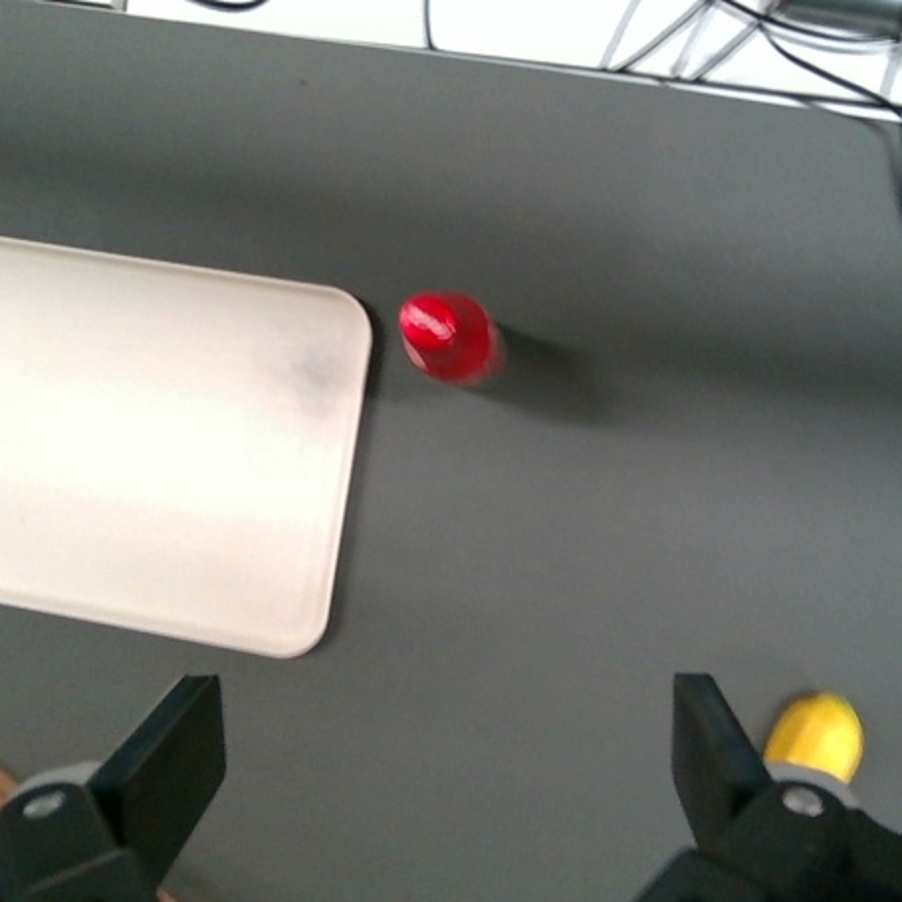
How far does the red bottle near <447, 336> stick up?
18.1 cm

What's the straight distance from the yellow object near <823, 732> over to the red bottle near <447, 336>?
37.2 cm

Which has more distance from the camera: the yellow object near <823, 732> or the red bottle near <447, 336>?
the yellow object

